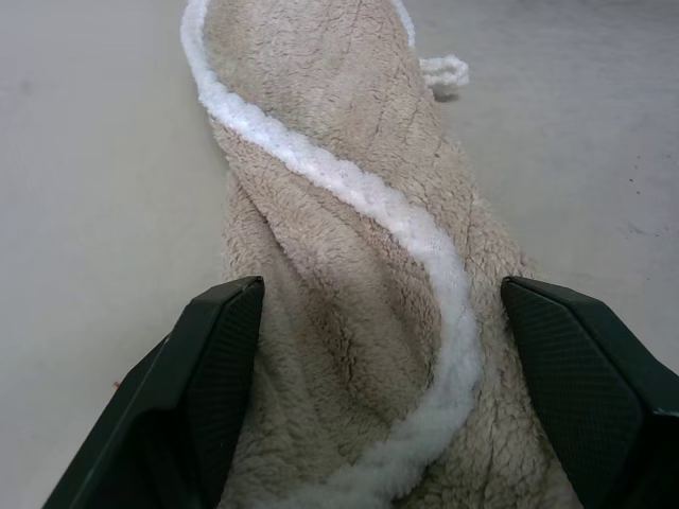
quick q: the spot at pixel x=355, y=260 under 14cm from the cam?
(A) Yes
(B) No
A
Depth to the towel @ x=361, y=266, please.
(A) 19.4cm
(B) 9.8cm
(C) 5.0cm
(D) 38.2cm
B
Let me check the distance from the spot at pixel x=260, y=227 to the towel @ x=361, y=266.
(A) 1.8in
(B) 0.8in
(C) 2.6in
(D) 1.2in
D
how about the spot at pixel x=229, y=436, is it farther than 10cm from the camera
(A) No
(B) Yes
A
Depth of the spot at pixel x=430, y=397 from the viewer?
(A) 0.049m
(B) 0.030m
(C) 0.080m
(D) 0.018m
C
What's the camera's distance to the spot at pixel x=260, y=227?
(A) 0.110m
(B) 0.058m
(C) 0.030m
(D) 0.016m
A
